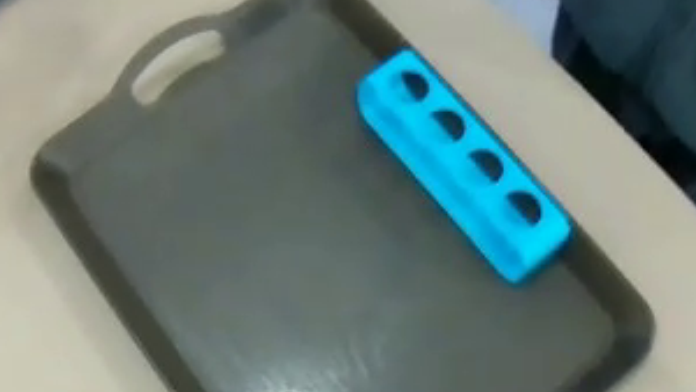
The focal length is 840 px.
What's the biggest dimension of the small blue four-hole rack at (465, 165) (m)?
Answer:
0.175 metres
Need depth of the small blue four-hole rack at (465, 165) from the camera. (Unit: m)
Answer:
0.554 metres
